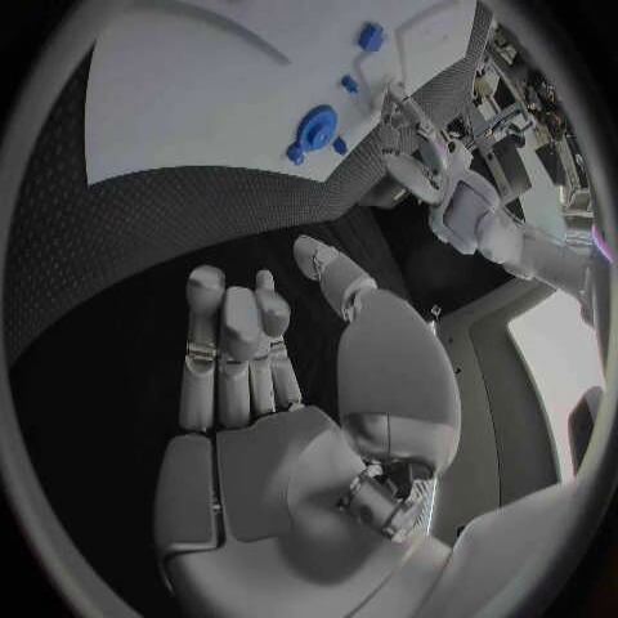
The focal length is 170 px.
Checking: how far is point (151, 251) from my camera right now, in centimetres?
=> That's 17.5 centimetres.
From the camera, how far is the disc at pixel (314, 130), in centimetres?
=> The disc at pixel (314, 130) sits about 17.5 centimetres away.
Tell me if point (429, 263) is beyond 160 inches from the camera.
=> no
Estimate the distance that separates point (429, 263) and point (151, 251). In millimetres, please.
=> I'd say 3803 millimetres.
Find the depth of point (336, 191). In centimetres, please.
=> Approximately 45.7 centimetres.
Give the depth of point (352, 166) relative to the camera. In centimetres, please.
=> Depth: 37.1 centimetres.
